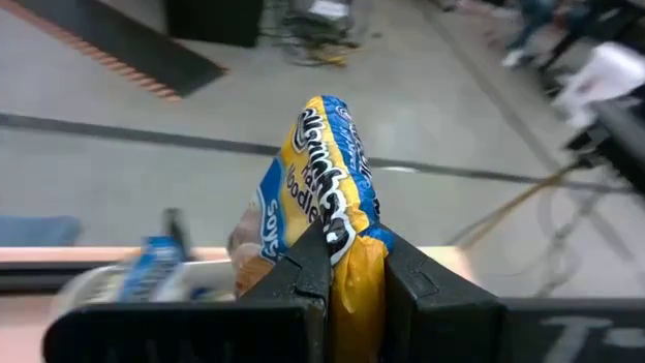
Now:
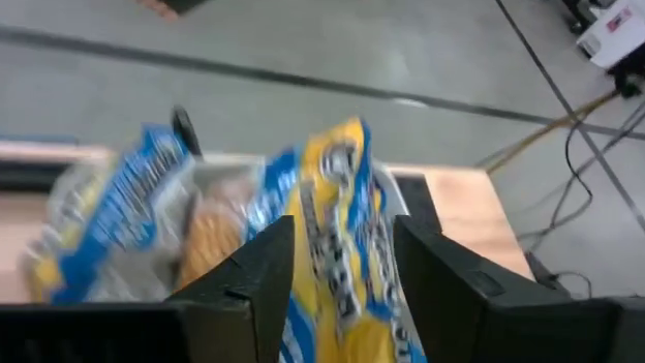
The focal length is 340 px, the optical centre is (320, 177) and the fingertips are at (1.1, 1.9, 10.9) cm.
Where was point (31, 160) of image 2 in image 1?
[40, 265]
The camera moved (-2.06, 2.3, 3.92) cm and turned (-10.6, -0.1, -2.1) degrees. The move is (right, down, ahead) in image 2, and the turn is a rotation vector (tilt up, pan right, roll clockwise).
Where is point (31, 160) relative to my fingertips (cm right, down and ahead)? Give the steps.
Same point in image 1: (40, 265)
Lens distortion: small
With the camera's turn undone = (40, 265) rotated by (10.6, 0.1, 2.1) degrees = (47, 190)
Parallax in y = 190 - 160 = 30 px
Pixels from centre = 190 - 177 = 13 px
Depth = (focal length * move down - pixels from centre * move ahead) / parallax = (340 * 2.3 - 13 * 3.92) / 30 = (782 - 50.96) / 30 = 731.04 / 30 = 24.4 cm
Right of the camera: about -21.1 cm
Down from the camera: about -1.2 cm
Offset = (right, down, depth) - fingertips = (-21.1, -1.2, 24.4) - (1.1, 1.9, 10.9) = (-22.2, -3.1, 13.5) cm
Is that point where the fingertips would close? no
